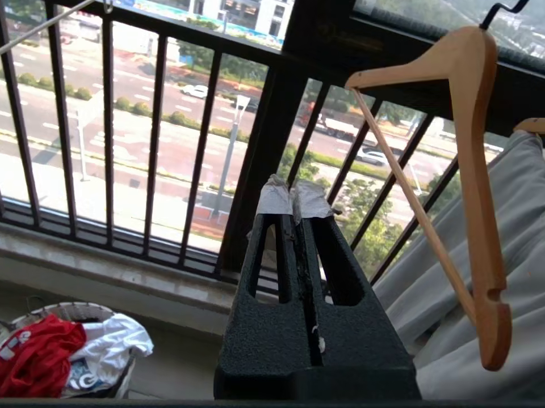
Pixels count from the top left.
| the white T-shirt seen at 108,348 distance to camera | 82.1cm |
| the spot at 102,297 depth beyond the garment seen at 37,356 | 41.2cm |
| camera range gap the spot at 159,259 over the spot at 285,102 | 33.0cm |
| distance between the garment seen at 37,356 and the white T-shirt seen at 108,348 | 14.4cm |
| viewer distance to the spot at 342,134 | 86.9cm |
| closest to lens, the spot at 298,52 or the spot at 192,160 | The spot at 298,52 |
